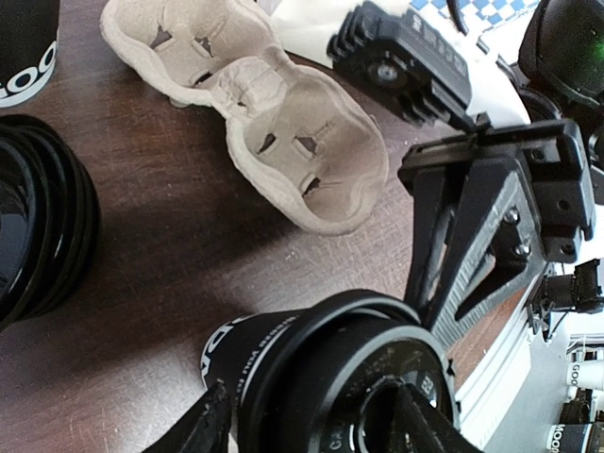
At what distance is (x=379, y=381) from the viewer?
0.084 metres

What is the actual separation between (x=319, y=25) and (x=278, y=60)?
62mm

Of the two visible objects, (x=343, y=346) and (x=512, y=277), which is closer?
(x=343, y=346)

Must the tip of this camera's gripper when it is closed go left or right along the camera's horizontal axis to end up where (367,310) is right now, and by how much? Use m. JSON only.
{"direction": "right", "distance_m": 0.018}

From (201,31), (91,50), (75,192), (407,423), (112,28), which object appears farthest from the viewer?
(201,31)

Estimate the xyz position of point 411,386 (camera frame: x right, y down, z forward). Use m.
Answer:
(0.031, 0.046, 0.087)

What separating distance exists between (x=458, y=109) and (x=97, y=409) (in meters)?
0.230

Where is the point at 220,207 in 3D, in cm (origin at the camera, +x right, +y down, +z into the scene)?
(-5.6, -1.8, 19.3)

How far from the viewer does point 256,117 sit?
0.174 metres

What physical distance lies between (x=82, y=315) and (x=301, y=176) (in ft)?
0.556

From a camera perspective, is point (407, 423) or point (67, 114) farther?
point (67, 114)

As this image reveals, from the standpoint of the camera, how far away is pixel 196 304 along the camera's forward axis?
6.89 inches

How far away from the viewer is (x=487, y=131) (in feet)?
0.431

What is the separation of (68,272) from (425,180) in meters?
0.164

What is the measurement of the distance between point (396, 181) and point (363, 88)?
0.178 meters

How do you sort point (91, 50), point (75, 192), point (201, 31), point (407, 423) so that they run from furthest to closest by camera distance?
point (201, 31)
point (91, 50)
point (75, 192)
point (407, 423)

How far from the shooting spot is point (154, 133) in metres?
0.175

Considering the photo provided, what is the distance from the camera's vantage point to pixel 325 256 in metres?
0.231

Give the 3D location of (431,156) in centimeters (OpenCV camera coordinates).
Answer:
(6.3, -4.1, 15.3)

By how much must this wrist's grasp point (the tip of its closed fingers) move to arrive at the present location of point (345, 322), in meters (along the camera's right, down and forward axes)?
(0.010, -0.026, 0.003)

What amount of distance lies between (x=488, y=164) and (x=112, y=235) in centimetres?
19.0

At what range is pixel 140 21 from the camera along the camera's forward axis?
150mm

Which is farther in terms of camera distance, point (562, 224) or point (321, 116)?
point (321, 116)

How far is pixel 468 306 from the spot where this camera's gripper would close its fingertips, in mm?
75

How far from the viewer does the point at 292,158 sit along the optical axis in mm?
225

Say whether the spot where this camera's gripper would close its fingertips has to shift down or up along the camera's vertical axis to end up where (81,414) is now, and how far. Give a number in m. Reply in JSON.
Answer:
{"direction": "down", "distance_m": 0.045}

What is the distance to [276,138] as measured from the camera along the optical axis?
220mm
